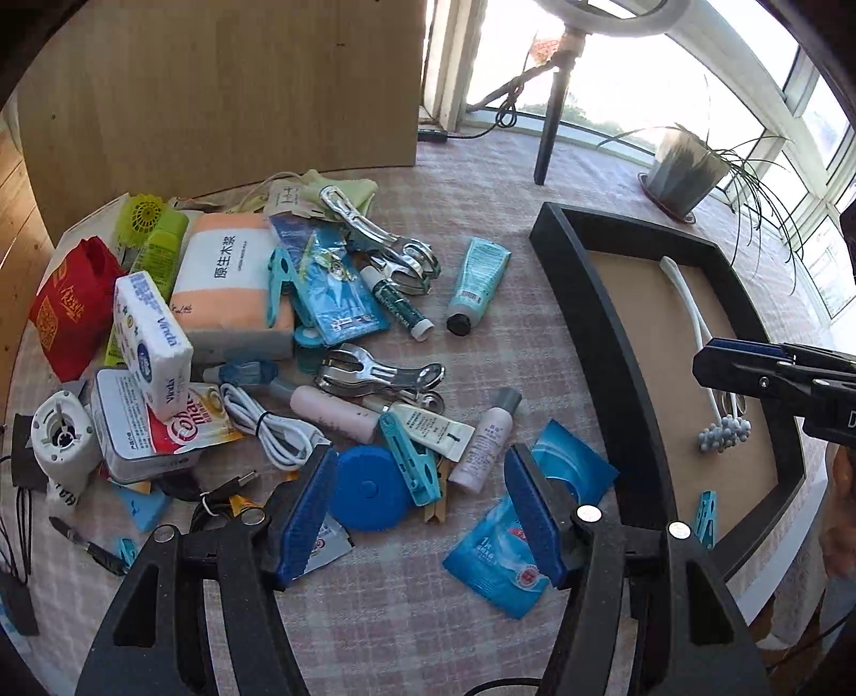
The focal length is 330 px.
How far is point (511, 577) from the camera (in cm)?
15.9
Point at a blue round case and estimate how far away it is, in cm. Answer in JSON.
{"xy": [369, 490], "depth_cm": 16.7}
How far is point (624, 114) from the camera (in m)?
0.399
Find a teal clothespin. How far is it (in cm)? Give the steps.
Position in the image: (409, 461)
Edge pixels: (389, 410), (435, 502)
Span in pixels = sqrt((435 - 389)^2 + (502 - 410)^2) = 103 px
True span ≈ 5.5 cm
Depth = focal length * true span / span in pixels = 330 * 5.5 / 103 = 17.6 cm
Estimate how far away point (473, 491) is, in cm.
17.2
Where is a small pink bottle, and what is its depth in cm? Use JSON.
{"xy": [481, 450], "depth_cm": 17.9}
